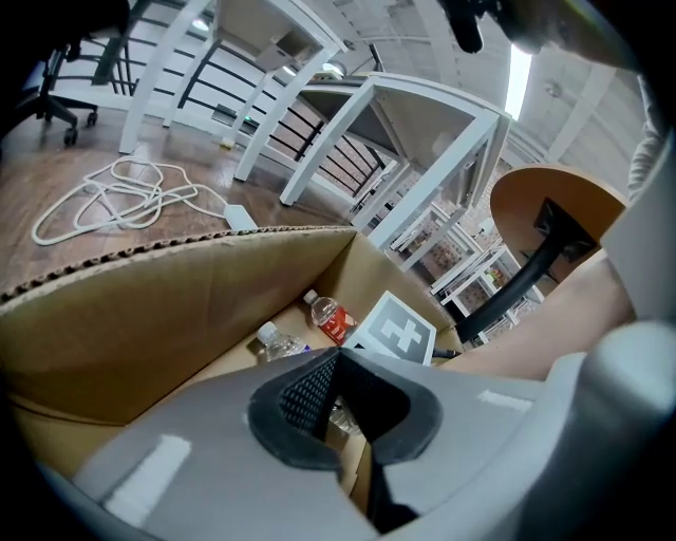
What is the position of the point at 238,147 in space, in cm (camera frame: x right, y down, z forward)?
(-83.5, -105.6, 102.4)

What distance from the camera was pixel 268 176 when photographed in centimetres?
90.0

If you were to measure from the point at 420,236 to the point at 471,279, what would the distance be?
108.0cm

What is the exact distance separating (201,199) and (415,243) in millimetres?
2625

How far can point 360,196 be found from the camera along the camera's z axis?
285.5 cm

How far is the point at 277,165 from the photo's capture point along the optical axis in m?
1.339

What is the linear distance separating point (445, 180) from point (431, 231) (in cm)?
226.9

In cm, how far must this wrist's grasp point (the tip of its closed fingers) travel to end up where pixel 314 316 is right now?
20.2

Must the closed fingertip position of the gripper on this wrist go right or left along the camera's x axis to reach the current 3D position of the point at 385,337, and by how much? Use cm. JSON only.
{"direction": "right", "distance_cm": 2.7}

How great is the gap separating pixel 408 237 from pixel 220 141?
2.498 meters

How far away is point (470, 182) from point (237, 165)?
4.041 ft

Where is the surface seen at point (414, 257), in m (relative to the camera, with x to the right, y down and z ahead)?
(0.565, -0.098, 1.074)

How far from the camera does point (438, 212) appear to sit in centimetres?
155.4

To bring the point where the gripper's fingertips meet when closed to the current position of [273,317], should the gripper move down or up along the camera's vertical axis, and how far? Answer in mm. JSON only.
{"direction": "down", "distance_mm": 32}

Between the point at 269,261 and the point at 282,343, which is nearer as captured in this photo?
the point at 269,261

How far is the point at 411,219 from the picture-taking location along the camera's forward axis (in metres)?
0.405

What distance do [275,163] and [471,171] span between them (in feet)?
5.324

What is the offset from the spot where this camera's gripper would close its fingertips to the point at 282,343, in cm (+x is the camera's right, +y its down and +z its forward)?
(-8.3, 4.9, 9.5)

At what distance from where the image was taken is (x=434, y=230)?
2184 mm

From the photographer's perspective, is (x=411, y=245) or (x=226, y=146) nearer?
(x=226, y=146)

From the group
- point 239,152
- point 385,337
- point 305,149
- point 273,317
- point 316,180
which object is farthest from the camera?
point 316,180

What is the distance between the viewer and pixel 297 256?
6.34 inches

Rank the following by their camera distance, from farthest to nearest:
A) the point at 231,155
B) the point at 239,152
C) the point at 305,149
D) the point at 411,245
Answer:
the point at 411,245, the point at 305,149, the point at 239,152, the point at 231,155

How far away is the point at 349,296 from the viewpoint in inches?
12.57

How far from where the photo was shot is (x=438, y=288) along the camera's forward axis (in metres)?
1.755

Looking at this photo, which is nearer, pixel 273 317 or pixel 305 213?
pixel 273 317

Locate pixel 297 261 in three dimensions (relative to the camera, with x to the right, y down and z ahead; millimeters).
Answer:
(-43, -10, 172)
